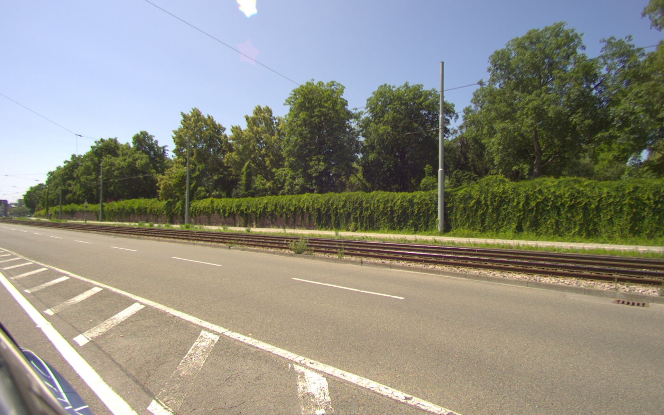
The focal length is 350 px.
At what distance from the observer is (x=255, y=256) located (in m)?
12.6

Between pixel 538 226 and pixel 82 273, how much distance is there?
64.1 feet

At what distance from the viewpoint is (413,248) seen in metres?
16.1

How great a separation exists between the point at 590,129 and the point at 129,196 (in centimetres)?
6952

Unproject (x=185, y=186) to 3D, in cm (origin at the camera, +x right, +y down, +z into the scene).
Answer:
(-1753, -238, 4275)

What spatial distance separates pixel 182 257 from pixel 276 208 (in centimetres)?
1937

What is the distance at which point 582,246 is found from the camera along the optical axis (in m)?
14.5

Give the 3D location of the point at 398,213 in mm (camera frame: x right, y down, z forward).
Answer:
(4819, 461, 23238)

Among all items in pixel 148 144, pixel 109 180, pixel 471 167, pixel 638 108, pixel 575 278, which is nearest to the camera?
pixel 575 278

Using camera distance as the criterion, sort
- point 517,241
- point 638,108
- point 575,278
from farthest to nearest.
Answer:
1. point 638,108
2. point 517,241
3. point 575,278

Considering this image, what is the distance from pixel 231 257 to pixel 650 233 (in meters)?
17.8

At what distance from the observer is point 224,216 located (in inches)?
1460

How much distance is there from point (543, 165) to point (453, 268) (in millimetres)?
21720

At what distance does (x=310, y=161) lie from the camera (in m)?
32.7

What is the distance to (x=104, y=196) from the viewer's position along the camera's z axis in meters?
75.9

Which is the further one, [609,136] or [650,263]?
[609,136]

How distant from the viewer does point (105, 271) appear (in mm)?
8972

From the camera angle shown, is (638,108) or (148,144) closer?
(638,108)

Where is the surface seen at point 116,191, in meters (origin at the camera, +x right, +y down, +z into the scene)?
(-37.53, -2.57, 61.40)

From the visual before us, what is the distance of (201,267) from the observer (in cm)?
999

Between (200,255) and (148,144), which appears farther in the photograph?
(148,144)

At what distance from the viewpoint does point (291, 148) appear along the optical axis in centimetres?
3248

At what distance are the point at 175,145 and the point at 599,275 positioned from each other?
4764 centimetres
